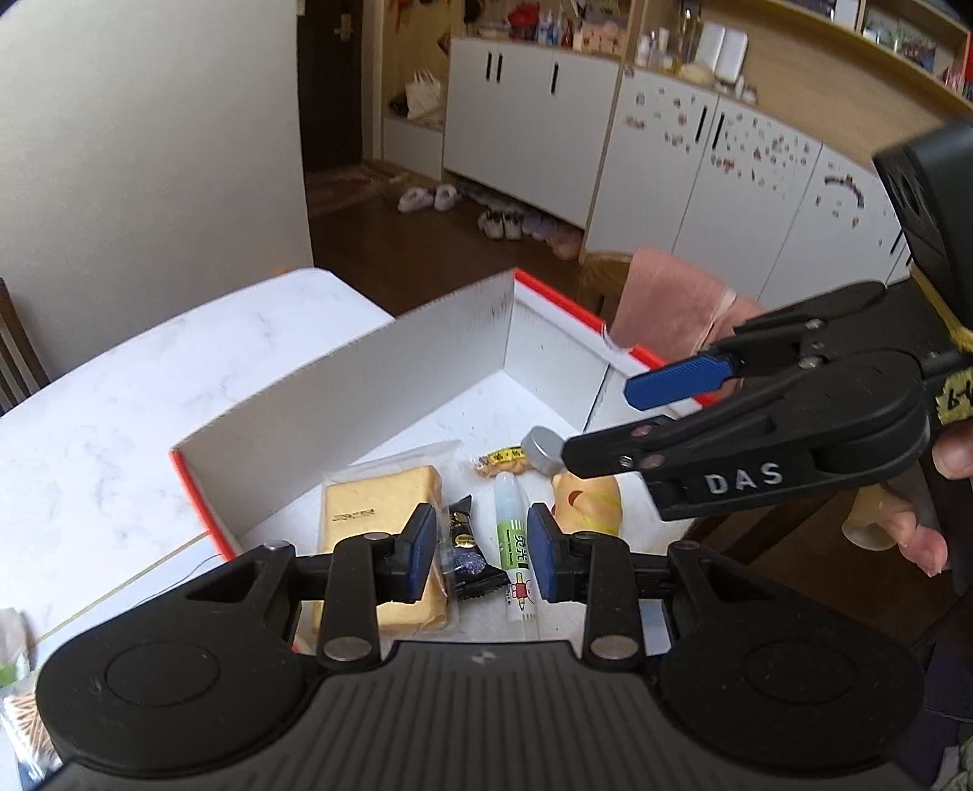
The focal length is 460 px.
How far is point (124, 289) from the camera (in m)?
0.872
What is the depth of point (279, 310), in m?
0.458
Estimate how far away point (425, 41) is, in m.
2.041
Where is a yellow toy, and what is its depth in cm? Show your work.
Location: (585, 504)
Edges: (555, 501), (621, 505)
Apparent span = sqrt((621 - 555)**2 + (505 - 501)**2) = 66 px
True span ~ 4.3 cm
Depth = focal length * true span / apparent span = 460 * 4.3 / 66 = 30.0 cm
